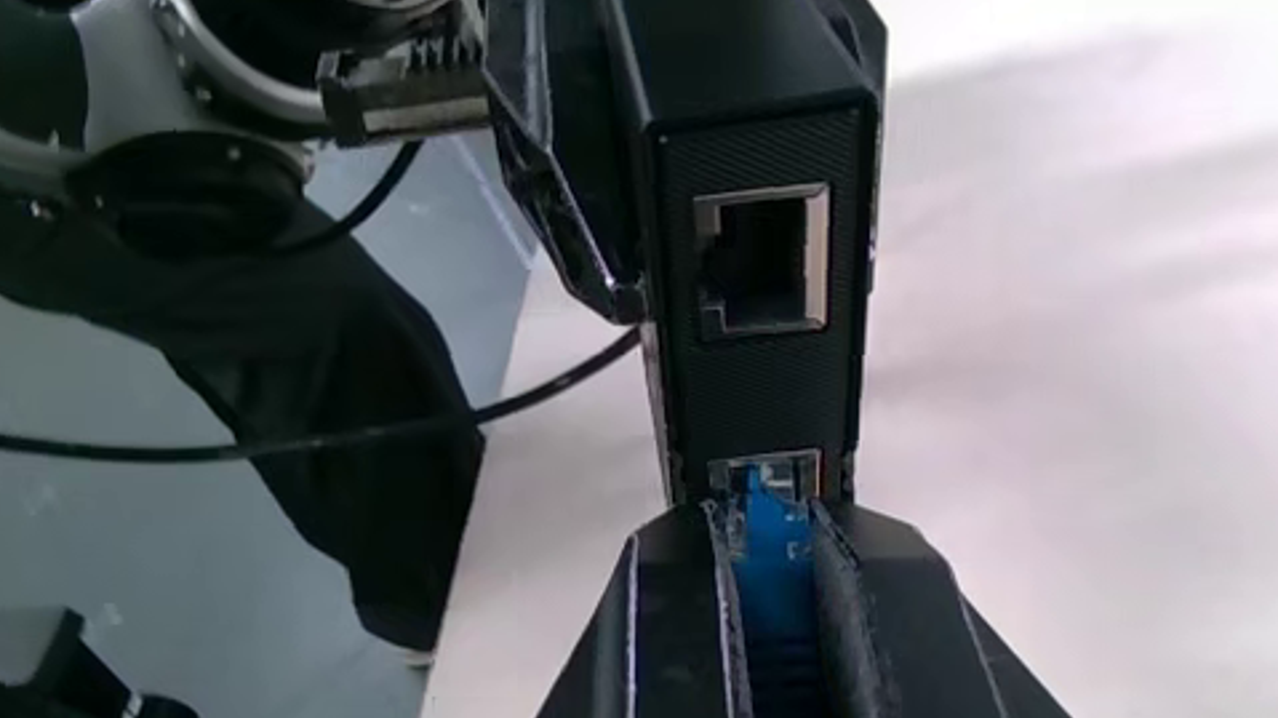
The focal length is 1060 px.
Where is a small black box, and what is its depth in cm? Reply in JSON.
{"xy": [743, 217], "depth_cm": 9.1}
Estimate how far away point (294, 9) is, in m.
0.258
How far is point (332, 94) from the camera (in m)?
0.152
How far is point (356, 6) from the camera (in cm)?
25.7
